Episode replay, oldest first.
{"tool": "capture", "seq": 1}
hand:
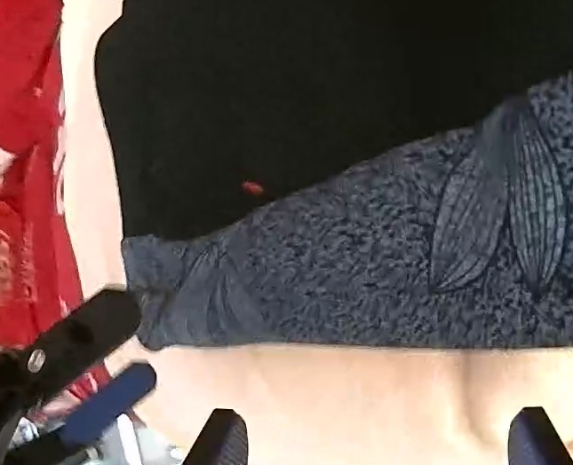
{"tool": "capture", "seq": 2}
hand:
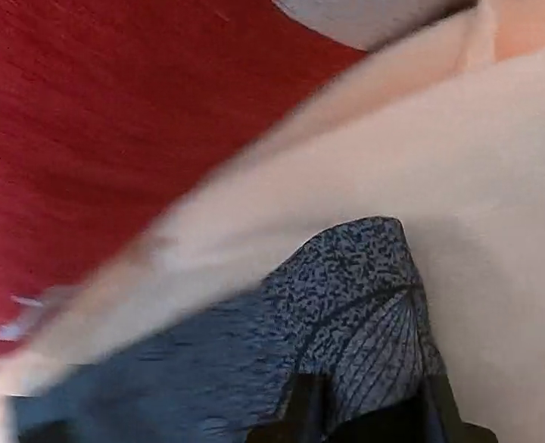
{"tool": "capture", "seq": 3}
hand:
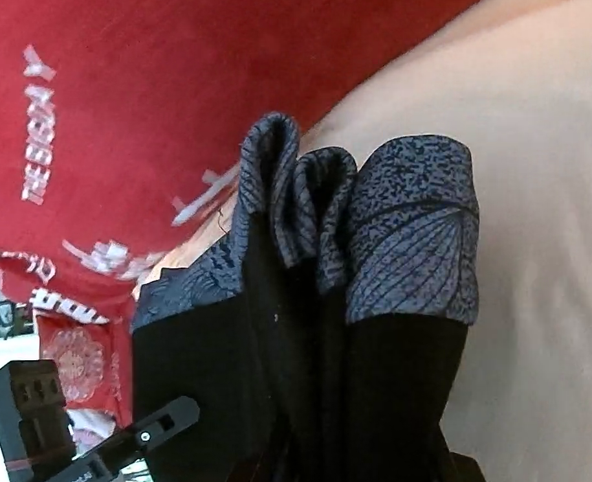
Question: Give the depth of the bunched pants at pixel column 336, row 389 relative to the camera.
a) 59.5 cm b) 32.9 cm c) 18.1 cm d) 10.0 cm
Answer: d) 10.0 cm

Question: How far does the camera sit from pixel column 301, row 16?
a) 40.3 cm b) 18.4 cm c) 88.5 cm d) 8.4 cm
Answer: b) 18.4 cm

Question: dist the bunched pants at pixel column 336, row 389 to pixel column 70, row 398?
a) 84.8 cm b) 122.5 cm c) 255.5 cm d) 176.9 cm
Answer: d) 176.9 cm

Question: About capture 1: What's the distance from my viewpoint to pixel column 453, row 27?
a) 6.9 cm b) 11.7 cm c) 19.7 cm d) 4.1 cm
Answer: b) 11.7 cm

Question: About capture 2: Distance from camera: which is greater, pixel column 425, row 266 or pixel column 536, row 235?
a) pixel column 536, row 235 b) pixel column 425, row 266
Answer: b) pixel column 425, row 266

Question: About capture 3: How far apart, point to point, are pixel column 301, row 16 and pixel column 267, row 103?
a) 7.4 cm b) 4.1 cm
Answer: a) 7.4 cm

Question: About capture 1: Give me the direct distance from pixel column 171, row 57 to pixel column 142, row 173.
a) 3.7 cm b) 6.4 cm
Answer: b) 6.4 cm

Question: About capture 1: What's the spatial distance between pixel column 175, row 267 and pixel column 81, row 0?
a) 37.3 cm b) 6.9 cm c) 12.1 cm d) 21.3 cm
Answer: a) 37.3 cm

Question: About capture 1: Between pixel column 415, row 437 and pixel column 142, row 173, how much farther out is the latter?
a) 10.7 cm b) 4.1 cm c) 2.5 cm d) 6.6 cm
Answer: a) 10.7 cm

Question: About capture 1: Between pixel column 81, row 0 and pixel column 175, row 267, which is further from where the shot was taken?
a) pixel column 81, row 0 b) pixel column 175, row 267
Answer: a) pixel column 81, row 0

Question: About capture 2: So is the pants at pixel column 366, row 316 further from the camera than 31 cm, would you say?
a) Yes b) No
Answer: b) No

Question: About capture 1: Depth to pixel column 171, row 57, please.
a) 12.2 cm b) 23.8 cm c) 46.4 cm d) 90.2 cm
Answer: b) 23.8 cm

